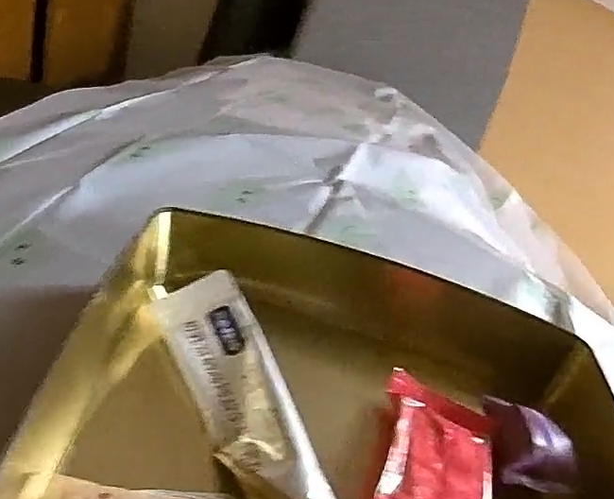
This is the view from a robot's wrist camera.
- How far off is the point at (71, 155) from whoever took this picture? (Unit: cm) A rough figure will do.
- Around 46 centimeters.
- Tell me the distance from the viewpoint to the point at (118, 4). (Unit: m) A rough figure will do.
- 1.30 meters or so.
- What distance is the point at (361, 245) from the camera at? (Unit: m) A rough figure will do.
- About 0.45 meters.
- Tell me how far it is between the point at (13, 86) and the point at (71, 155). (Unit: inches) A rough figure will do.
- Roughly 10 inches.
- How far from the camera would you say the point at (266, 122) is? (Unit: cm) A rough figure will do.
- That's 67 centimeters.
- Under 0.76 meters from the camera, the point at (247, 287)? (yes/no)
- Yes
